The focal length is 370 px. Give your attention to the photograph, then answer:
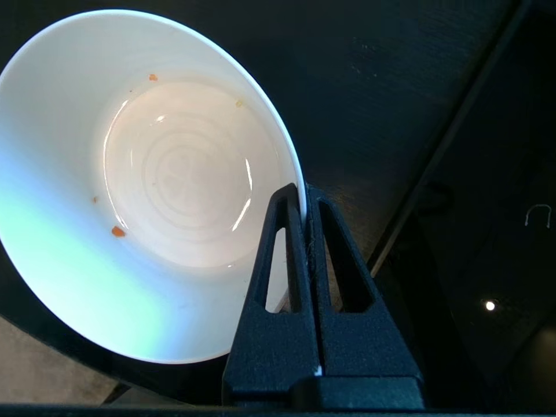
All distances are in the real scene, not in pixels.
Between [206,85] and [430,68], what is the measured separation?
0.398 feet

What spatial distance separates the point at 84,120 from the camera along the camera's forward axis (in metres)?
0.168

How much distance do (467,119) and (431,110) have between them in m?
0.021

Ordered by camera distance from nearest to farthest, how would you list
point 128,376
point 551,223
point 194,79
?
point 194,79, point 551,223, point 128,376

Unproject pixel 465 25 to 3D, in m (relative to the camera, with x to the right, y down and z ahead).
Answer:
(0.096, -0.094, 0.193)

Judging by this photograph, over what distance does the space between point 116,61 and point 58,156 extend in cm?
5.3

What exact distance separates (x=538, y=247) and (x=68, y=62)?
253 millimetres

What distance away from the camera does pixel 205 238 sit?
0.618ft

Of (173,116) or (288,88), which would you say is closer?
(173,116)

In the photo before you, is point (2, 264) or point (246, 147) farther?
point (2, 264)

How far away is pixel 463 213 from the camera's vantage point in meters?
0.219

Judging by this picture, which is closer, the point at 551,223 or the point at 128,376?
the point at 551,223

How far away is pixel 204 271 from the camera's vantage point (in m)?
0.187

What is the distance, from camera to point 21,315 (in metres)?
0.299

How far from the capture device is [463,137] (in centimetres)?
21.0

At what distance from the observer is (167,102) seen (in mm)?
173

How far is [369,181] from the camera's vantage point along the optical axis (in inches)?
8.78

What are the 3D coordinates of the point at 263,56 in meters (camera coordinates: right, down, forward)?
(-0.009, -0.090, 0.221)

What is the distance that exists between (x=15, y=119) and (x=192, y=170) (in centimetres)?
7.5

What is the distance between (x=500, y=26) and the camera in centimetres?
19.0

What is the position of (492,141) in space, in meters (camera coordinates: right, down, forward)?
(0.118, -0.037, 0.208)

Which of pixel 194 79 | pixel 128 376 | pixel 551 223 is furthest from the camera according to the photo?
pixel 128 376
